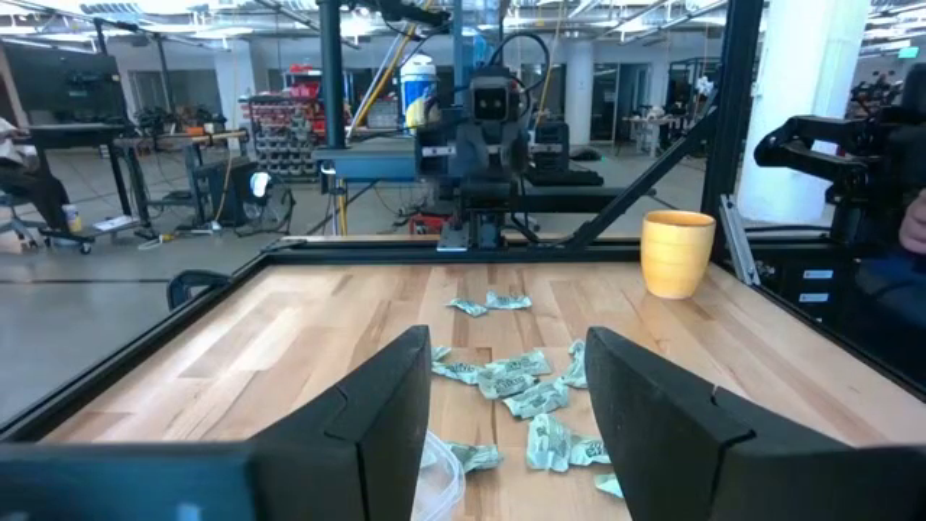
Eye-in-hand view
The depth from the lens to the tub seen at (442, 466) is twenty-eight centimetres.
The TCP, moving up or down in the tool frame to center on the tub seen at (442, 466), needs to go fifteen centimetres down.
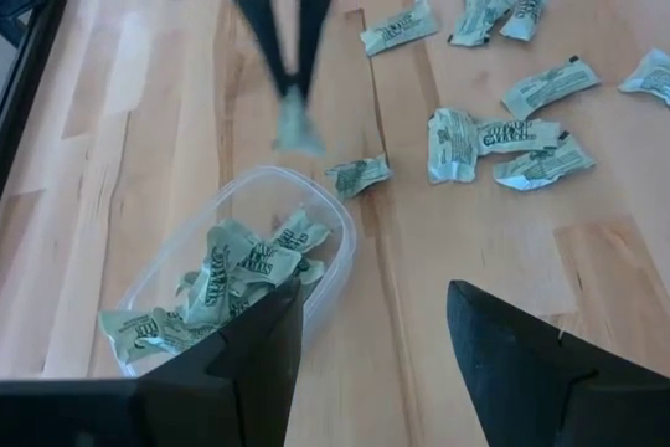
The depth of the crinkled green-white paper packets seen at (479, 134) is twenty-six centimetres.
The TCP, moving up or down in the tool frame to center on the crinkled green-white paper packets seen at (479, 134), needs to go two centimetres up.
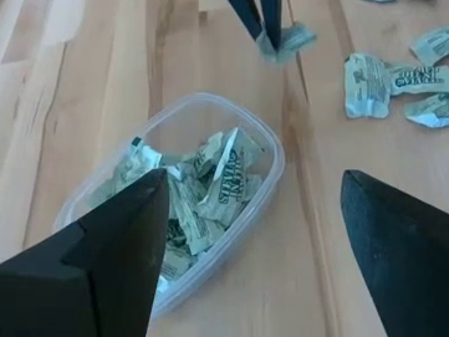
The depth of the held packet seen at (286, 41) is twenty-five centimetres.
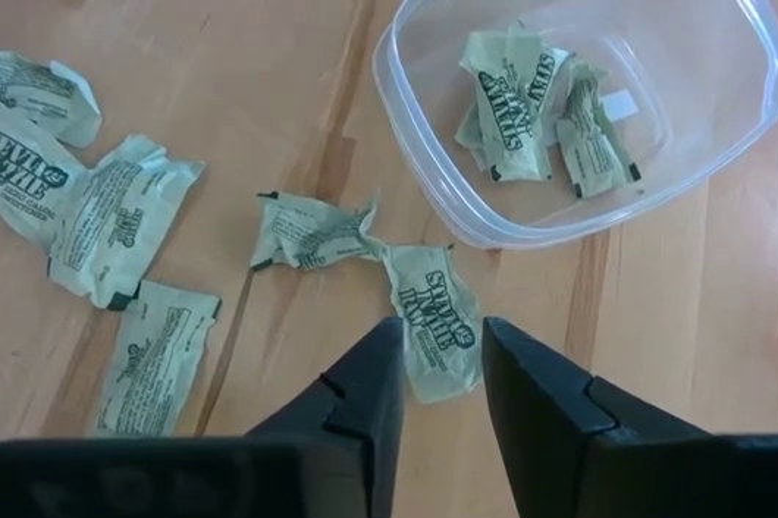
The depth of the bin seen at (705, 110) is twenty-one centimetres.
